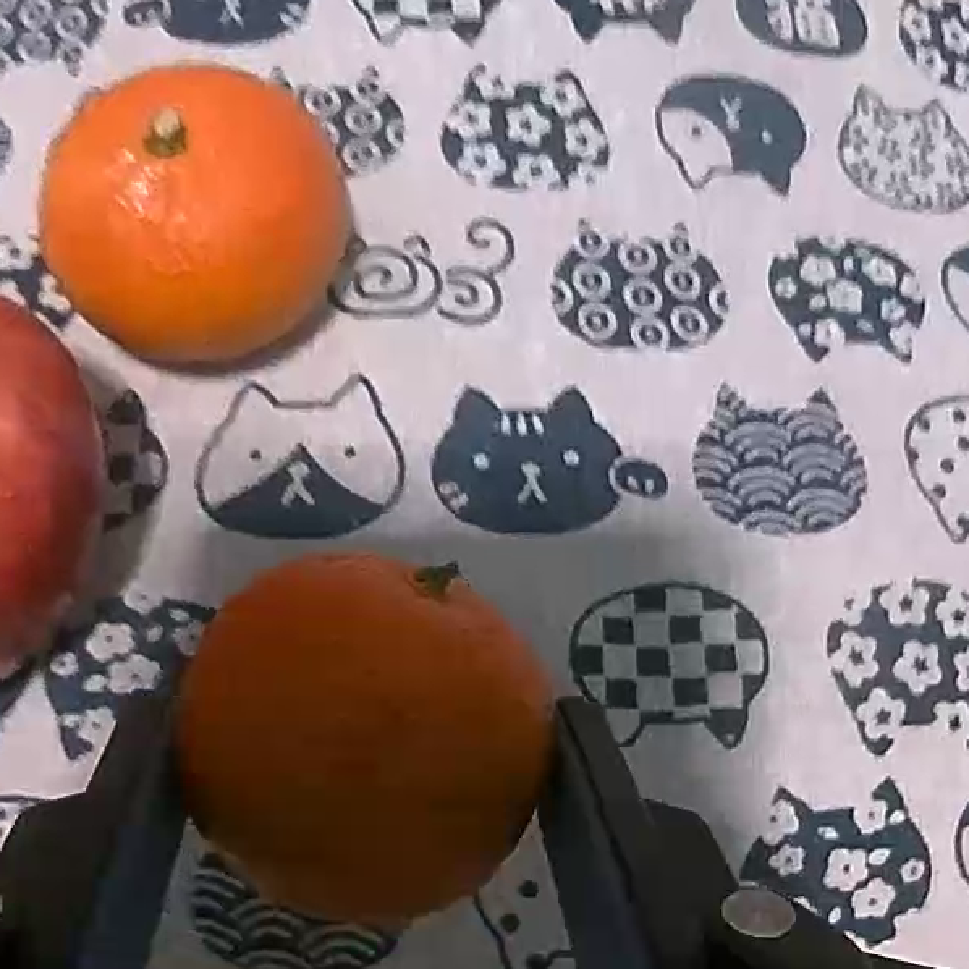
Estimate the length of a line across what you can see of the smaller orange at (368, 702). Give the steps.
Actual size ≈ 4.1 cm
Edge pixels: (319, 914), (402, 561)
Size in the image = sqrt((402 - 319)^2 + (914 - 561)^2) = 363 px
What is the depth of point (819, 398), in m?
0.208
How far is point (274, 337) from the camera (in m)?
0.199
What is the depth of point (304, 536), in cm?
20.2
